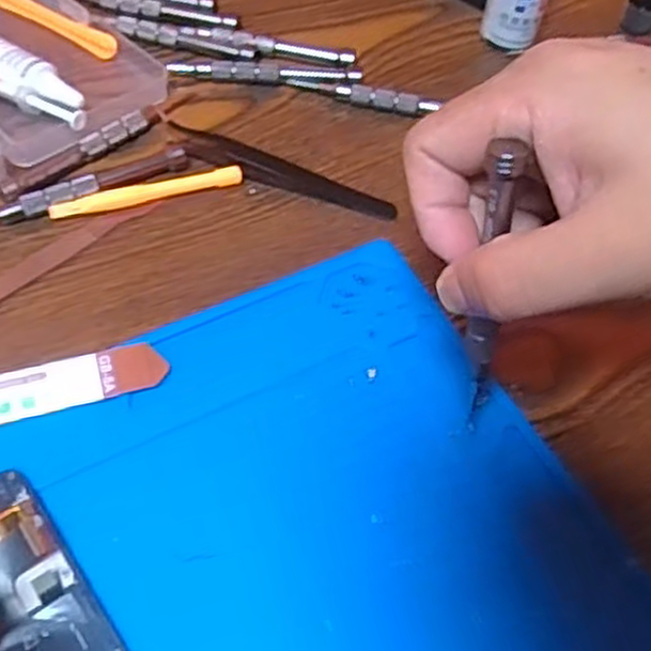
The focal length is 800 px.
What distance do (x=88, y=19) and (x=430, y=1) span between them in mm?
188

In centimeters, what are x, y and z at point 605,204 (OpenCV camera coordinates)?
(7.1, -3.1, 20.5)

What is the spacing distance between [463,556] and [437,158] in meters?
0.133

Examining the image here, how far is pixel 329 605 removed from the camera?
261mm

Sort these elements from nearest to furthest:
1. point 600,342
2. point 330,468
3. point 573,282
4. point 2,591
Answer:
1. point 573,282
2. point 2,591
3. point 330,468
4. point 600,342

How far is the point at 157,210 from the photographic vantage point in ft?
1.145

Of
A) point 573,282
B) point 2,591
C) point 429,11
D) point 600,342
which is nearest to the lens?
point 573,282

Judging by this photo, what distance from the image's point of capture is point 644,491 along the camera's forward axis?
29.4cm

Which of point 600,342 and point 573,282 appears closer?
point 573,282

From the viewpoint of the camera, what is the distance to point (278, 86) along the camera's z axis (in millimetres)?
399

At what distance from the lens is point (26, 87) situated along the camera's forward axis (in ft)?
1.172

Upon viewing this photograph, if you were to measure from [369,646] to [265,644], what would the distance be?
0.033 metres

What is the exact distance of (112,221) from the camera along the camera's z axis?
343mm

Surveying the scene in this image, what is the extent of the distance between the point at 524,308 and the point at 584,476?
106 millimetres

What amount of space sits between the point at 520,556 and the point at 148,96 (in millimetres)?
267

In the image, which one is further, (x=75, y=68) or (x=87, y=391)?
(x=75, y=68)

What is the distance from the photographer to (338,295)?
33.0cm

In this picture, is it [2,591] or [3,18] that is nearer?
[2,591]

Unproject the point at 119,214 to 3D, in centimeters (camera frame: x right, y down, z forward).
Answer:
(-8.9, -4.8, 34.5)

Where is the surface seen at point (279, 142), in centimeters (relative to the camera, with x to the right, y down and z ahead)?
(-2.2, -8.7, 38.0)

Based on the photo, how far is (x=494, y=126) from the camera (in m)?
0.225

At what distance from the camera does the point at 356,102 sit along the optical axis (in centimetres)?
39.1

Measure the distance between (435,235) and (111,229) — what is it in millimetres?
159
